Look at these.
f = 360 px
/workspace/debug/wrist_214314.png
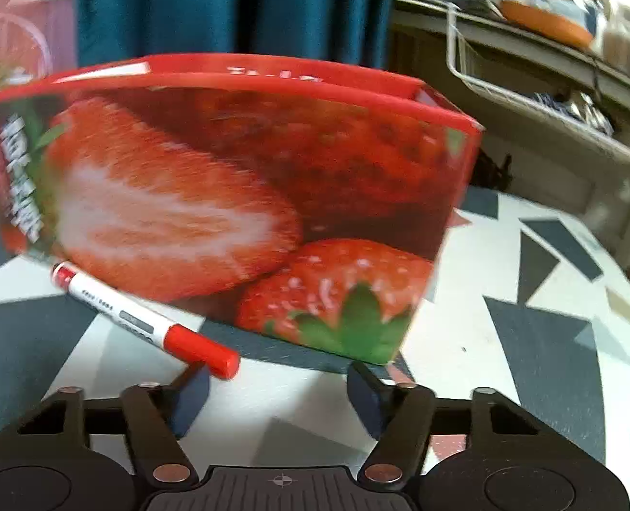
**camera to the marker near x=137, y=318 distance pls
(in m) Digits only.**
0.168

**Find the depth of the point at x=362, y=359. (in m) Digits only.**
0.181

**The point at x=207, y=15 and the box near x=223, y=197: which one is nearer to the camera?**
box near x=223, y=197

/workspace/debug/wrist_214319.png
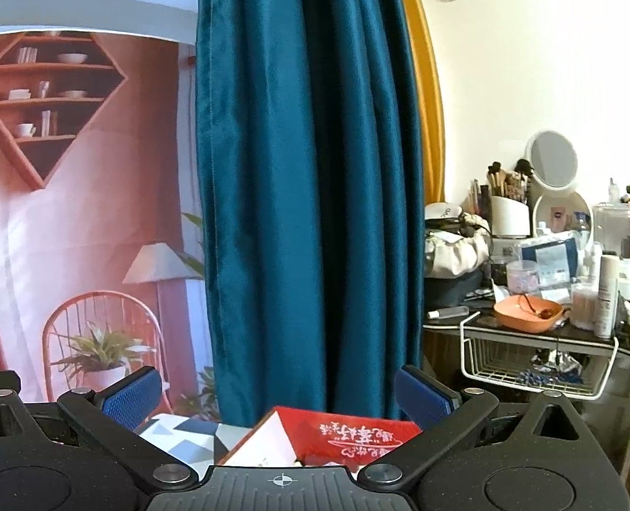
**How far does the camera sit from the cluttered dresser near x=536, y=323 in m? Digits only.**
0.586

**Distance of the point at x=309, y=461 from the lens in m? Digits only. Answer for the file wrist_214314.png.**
0.133

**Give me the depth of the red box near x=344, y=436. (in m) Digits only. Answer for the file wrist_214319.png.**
0.582

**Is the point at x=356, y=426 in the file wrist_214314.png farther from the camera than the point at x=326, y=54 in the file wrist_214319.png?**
Nope

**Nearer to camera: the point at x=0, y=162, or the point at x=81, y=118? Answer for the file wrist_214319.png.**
point at x=0, y=162

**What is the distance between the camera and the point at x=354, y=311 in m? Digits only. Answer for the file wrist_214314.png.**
0.165

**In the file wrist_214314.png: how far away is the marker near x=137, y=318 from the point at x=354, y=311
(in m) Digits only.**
0.110

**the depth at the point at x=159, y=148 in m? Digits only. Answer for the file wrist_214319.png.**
1.074

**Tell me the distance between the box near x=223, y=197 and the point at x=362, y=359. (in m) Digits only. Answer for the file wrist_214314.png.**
0.106

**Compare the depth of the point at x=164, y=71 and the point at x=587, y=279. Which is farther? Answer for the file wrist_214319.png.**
point at x=164, y=71

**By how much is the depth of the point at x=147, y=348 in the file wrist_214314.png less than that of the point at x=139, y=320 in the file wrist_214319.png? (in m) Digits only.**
0.864

